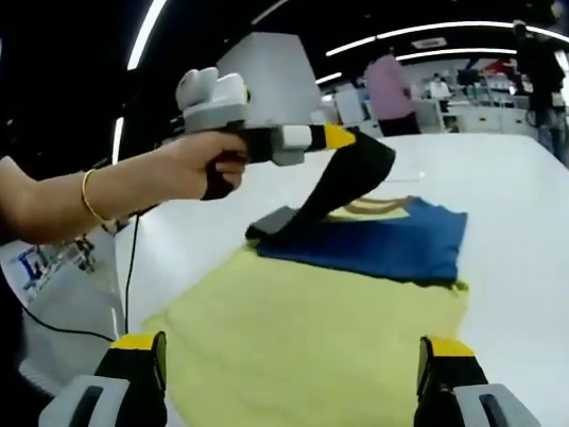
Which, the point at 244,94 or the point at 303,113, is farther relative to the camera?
the point at 303,113

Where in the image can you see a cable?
(131, 269)

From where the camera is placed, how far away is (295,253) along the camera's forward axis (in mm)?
323

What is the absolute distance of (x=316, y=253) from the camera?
1.002 feet

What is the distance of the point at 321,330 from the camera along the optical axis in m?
0.189

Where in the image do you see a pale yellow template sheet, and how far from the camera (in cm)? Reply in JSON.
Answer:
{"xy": [297, 354], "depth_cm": 17.2}

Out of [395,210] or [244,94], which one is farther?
[395,210]

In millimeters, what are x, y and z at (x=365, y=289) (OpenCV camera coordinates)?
(85, 79, 216)

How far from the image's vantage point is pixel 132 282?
0.455 metres

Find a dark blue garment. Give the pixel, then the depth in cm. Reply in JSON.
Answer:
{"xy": [380, 238], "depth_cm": 28.1}

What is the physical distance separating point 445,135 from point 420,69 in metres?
6.046

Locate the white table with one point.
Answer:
[540,204]

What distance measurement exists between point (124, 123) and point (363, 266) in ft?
17.483

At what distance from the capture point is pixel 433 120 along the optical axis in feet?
5.613

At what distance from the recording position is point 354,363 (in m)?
0.144

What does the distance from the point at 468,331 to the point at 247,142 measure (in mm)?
260

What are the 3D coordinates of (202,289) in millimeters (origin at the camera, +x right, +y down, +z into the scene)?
(-130, 117, 323)

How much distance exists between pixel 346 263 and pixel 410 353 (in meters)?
0.141

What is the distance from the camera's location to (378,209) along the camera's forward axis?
1.166ft

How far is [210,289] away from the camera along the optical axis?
0.316 meters

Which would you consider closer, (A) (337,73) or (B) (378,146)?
(B) (378,146)
